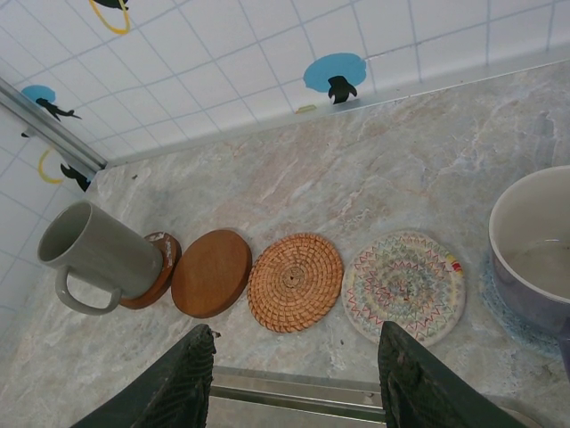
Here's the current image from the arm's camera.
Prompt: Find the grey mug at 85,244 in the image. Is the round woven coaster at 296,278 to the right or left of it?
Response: Right.

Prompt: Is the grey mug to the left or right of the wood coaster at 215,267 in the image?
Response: Left.

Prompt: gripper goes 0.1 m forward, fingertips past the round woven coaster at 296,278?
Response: No.

